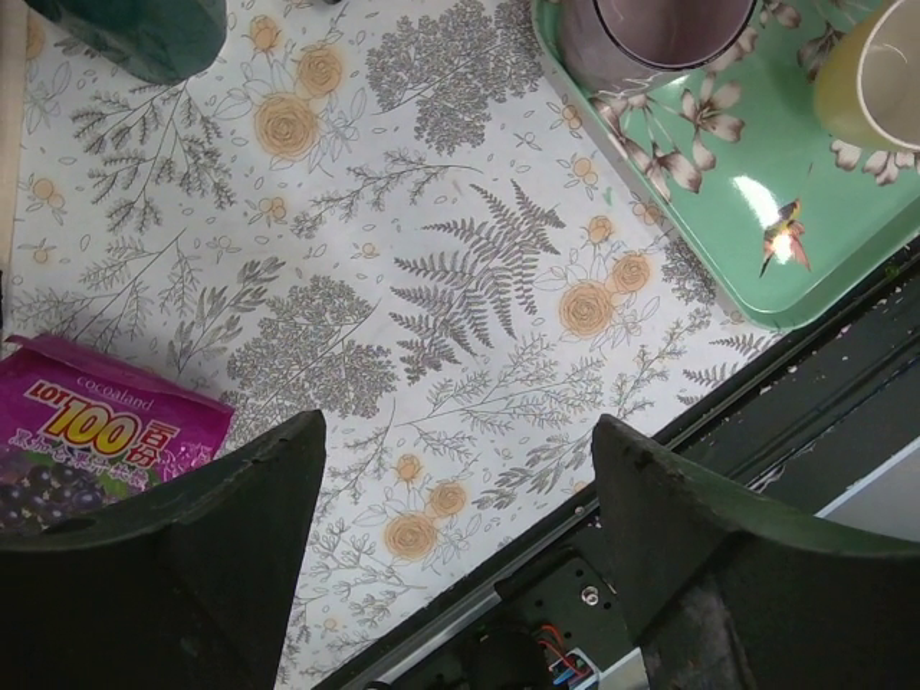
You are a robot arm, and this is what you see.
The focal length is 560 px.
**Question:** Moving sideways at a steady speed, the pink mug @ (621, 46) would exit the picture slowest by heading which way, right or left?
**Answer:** left

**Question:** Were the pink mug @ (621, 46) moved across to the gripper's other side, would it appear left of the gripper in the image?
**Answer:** yes

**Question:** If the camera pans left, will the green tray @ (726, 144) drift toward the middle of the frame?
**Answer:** no

